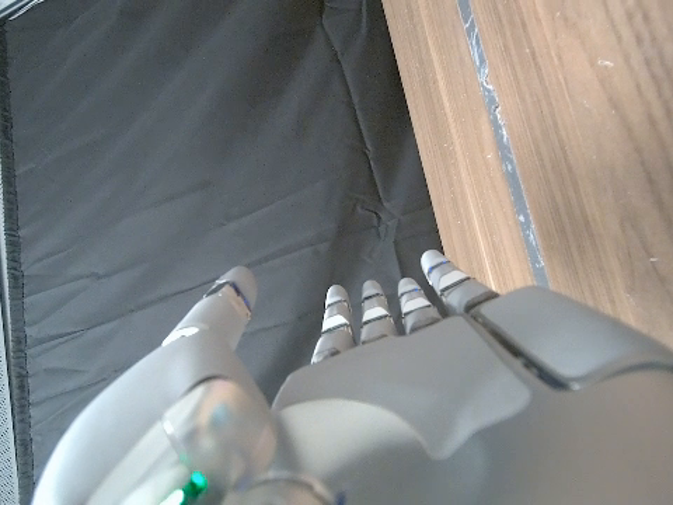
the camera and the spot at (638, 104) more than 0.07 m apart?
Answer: yes
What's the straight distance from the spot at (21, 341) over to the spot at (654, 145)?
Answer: 0.919 m
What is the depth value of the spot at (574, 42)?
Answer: 0.155 m
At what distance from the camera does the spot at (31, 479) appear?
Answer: 0.564 m
